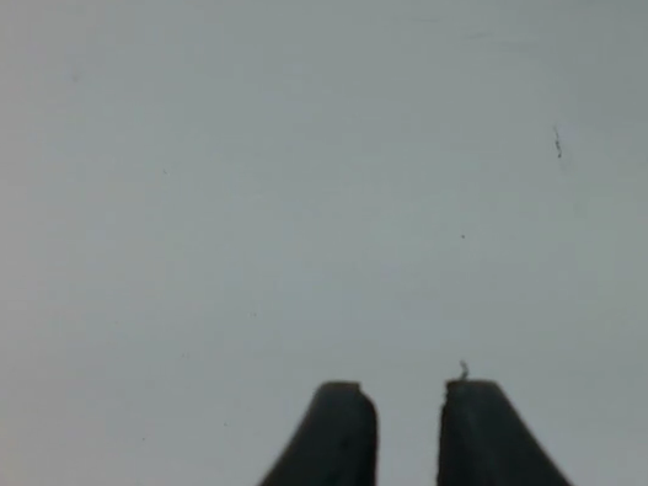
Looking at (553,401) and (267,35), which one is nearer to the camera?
(553,401)

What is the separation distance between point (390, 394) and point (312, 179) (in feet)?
0.283

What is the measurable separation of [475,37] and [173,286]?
0.515ft

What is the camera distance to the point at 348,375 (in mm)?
297

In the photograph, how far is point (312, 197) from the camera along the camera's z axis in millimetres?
346

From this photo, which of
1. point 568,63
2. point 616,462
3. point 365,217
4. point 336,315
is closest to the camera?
point 616,462

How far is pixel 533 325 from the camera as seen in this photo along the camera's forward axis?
0.308m

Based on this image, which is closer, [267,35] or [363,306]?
[363,306]

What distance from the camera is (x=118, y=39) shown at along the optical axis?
40.3 cm

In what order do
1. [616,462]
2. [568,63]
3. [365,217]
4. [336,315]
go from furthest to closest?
[568,63] → [365,217] → [336,315] → [616,462]

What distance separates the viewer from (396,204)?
1.125 feet

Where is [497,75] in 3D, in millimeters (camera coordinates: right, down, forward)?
(62, -59, 389)

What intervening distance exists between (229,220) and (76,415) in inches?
3.06

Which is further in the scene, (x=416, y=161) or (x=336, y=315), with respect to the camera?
(x=416, y=161)

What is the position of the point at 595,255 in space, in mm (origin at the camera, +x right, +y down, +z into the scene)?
(81, 4, 327)

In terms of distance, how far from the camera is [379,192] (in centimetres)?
34.6

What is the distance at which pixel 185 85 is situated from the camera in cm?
38.4

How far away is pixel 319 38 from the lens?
0.405 metres

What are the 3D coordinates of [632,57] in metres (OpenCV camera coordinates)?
(0.112, -0.068, 0.396)

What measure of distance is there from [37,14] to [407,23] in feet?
0.451

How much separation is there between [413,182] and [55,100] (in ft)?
0.412

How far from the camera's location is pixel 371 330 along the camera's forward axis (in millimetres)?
307

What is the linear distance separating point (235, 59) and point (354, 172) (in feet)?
0.242
